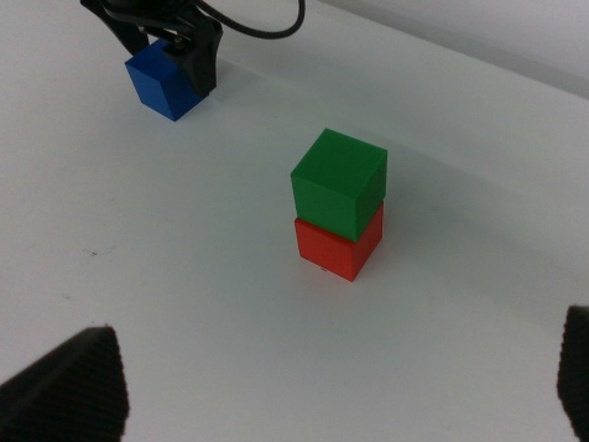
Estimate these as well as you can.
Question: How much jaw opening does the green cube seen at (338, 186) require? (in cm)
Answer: About 6.7 cm.

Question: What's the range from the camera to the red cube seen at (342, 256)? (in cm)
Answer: About 42.1 cm.

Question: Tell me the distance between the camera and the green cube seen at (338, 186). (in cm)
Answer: About 36.9 cm.

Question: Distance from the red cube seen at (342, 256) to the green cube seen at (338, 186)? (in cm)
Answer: About 7.2 cm.

